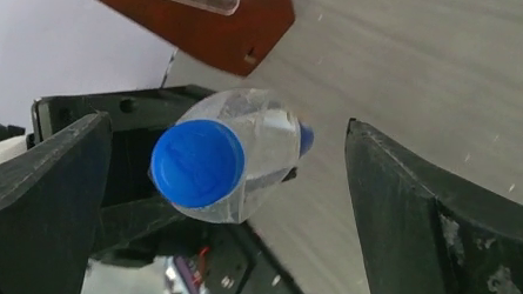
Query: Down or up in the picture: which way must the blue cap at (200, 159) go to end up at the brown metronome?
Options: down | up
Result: up
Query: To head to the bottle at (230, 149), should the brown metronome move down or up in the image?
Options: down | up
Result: down
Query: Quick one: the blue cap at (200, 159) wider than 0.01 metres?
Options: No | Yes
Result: Yes
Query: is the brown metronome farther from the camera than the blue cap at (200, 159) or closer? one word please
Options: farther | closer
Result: farther
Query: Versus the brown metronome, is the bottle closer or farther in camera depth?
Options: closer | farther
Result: closer
